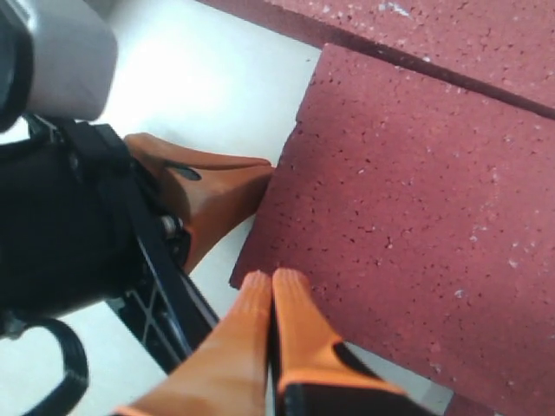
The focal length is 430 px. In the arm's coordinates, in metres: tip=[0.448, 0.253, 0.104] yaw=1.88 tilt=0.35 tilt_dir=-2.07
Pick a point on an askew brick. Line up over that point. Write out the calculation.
Askew brick: at (409, 199)
Spot straight below the gripper: (311, 245)
Error right in the picture ≈ 0.041 m
Error up in the picture ≈ 0.023 m
Picture right, in the arm's axes = (cos(yaw), sin(yaw)) = (cos(1.88), sin(1.88)) = (-0.304, 0.953)
Picture up, in the arm's axes = (-sin(yaw), cos(yaw)) = (-0.953, -0.304)
Move = error right · picture right + error up · picture up = 0.041 · (-0.304, 0.953) + 0.023 · (-0.953, -0.304) = (-0.034, 0.032) m
Goal = tip + move = (0.448, 0.253) + (-0.034, 0.032) = (0.414, 0.285) m
Distance to move = √((-0.034)² + 0.032²) = 0.047 m
Lined up before moving (within 0.02 m)? 0.047 ≥ 0.02, so no
